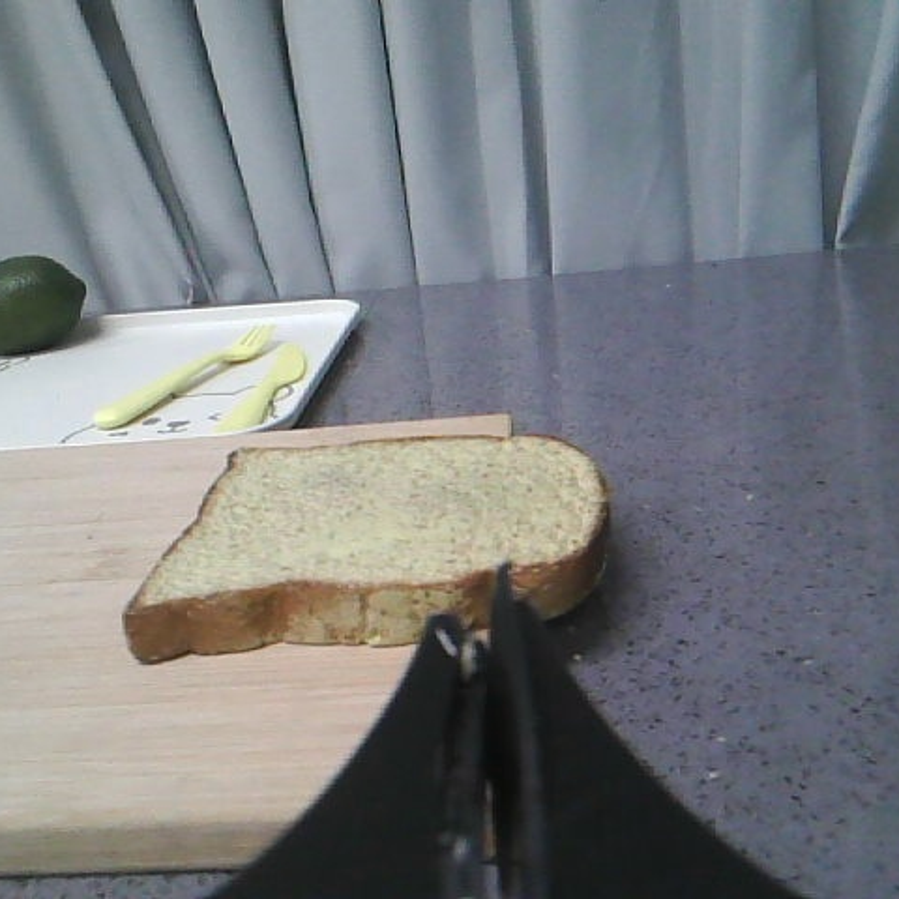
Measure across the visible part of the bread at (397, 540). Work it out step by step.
Physical span ≈ 14.1 cm
Endpoints: (159, 559), (609, 525)
Apparent span = √((609 - 159)² + (559 - 525)²) = 451 px
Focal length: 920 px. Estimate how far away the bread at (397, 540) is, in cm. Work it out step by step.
Distance from the camera = focal length · physical span / apparent span = 920 · 14.1 / 451 = 28.8 cm
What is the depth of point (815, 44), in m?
0.69
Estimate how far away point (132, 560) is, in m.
0.33
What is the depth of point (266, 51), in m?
0.71
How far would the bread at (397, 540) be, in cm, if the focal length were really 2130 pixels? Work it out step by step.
Distance from the camera = focal length · physical span / apparent span = 2130 · 14.1 / 451 = 66.6 cm
